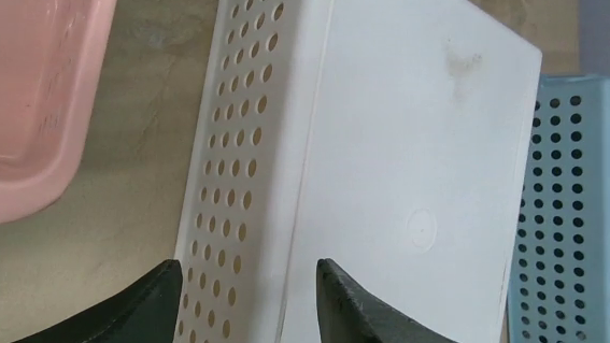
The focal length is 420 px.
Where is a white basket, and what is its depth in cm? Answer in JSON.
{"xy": [363, 132], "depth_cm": 19.6}
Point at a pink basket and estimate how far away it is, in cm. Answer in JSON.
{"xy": [18, 9], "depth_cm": 19.3}
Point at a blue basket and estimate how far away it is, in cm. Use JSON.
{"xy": [558, 281], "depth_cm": 38.2}
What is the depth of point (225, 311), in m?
0.19
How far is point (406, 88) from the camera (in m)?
0.21
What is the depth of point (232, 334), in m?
0.18
